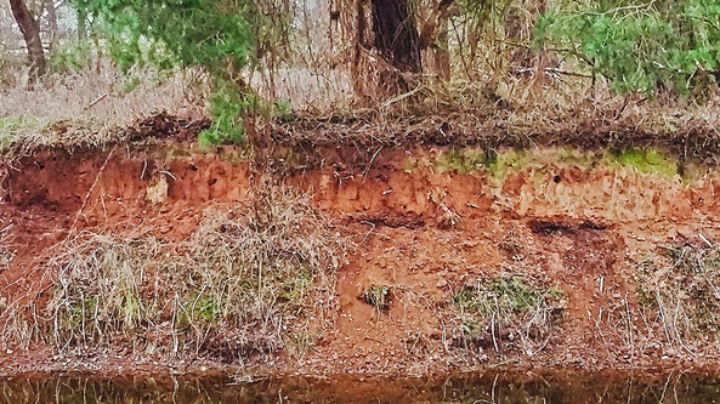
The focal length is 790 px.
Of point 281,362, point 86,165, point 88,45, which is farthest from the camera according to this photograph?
point 88,45

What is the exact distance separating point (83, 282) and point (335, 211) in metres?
2.55

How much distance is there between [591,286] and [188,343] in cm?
382

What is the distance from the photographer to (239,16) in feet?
22.3

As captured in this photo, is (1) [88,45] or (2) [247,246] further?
(1) [88,45]

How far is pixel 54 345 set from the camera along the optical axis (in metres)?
7.41

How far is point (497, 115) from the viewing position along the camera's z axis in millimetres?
8278

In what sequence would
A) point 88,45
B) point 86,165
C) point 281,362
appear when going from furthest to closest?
1. point 88,45
2. point 86,165
3. point 281,362

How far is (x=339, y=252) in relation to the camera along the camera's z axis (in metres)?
7.86

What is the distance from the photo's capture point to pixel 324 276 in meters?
7.66

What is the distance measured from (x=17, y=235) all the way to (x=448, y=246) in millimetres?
4444

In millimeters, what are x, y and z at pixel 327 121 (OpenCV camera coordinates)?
(-344, -841, 8359)

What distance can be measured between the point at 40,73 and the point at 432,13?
732cm

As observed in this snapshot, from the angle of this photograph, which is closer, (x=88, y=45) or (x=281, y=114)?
(x=281, y=114)

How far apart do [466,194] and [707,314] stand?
8.32 ft

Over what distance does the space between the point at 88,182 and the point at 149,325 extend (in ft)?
6.35

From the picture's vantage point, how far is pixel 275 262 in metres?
7.63

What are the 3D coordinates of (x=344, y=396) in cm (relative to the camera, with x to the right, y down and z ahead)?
(-13, 155, 633)

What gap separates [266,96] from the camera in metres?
7.82

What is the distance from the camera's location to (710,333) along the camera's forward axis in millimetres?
7170

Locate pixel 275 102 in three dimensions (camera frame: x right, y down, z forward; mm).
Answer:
(-857, -1004, 8041)

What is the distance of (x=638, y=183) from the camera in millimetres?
7984

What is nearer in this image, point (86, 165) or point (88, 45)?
point (86, 165)
